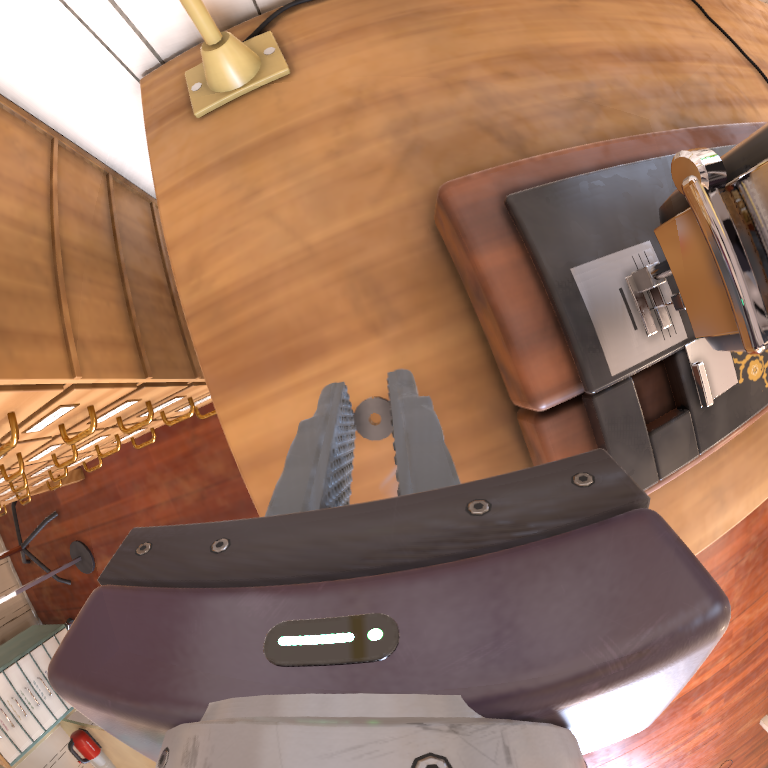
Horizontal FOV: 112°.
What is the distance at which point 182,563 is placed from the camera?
0.211 ft

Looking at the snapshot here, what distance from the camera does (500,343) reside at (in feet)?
0.693

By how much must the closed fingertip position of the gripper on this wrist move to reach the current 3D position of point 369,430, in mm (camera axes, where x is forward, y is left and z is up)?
(-1, 1, -15)

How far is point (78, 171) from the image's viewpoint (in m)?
0.309

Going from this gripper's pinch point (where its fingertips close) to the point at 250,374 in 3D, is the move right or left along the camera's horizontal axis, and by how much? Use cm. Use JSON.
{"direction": "left", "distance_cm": 8.5}

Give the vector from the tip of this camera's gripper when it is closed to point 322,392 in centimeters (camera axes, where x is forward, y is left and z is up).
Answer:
(-1.2, 2.1, 0.4)

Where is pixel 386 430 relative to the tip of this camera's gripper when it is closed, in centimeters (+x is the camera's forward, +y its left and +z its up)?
(-0.2, -0.7, -1.5)

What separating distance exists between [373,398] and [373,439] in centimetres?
1.9

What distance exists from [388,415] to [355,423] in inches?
0.63

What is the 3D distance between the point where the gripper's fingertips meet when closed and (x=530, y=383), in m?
0.084

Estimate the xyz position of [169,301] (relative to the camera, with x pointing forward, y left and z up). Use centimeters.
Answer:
(46.6, 28.9, 11.1)

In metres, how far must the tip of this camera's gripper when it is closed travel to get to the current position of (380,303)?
0.088

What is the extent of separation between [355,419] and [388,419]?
0.016 meters

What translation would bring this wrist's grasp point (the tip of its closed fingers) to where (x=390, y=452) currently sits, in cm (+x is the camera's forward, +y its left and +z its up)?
(6.6, -1.0, -3.7)

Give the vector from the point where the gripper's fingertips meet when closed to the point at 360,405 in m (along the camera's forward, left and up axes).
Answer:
(-0.002, 0.005, -0.003)

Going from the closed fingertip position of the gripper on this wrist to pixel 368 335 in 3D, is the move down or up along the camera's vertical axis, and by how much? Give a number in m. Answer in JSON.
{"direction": "up", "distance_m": 0.039}

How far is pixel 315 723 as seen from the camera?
2.7 cm

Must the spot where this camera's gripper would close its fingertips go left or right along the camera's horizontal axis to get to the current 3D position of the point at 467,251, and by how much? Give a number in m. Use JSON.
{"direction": "right", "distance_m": 0.051}

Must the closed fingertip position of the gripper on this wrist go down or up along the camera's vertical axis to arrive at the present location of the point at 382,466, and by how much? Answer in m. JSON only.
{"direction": "down", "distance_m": 0.046}

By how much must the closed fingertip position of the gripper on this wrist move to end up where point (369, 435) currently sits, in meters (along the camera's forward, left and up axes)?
(-0.001, 0.001, -0.017)
